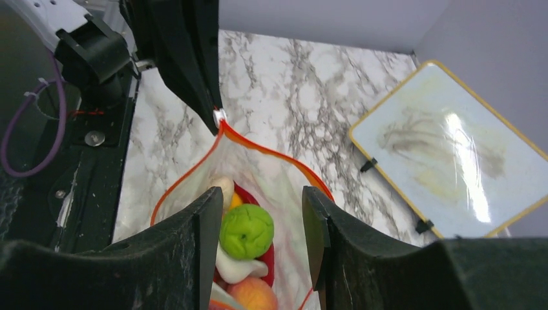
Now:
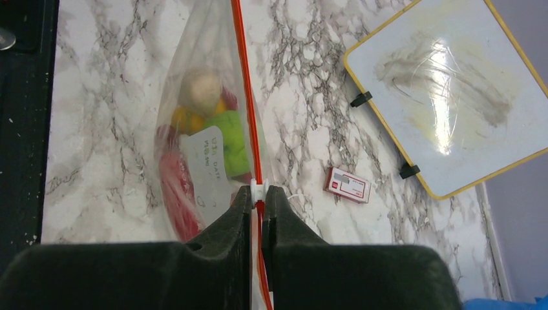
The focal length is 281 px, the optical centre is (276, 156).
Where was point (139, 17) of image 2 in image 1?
[188, 116]
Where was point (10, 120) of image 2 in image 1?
[93, 195]
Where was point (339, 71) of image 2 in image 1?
[347, 144]
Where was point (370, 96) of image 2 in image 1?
[375, 161]
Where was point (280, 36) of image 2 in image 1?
[295, 121]
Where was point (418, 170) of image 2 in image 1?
[432, 224]
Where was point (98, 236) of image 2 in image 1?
hidden
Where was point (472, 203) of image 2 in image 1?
hidden
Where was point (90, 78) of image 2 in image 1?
[151, 161]
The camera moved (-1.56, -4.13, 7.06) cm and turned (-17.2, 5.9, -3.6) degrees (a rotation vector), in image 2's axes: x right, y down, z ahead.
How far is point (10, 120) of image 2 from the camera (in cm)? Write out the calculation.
Match in image 1: (93, 195)
Lens distortion: small
Without the rotation = (93, 195) rotated by (17.2, -5.9, 3.6) degrees = (47, 96)
Disparity in x = 47 - 10 = 37 px
Pixels from centre = 47 - 276 = -229 px
Depth = (focal length * move right - pixels from centre * move ahead) / disparity = (281 * (-1.56) - (-229) * 7.06) / 37 = (-438.36 - (-1616.74)) / 37 = 1178.38 / 37 = 31.8 cm
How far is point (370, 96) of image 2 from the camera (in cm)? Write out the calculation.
Match in image 1: (375, 161)
Lens distortion: small
Without the rotation = (375, 161) rotated by (17.2, -5.9, 3.6) degrees = (349, 81)
Disparity in x = 349 - 370 = -21 px
Pixels from centre = 349 - 276 = 73 px
Depth = (focal length * move right - pixels from centre * move ahead) / disparity = (281 * (-1.56) - 73 * 7.06) / (-21) = (-438.36 - 515.38) / (-21) = -953.74 / (-21) = 45.4 cm
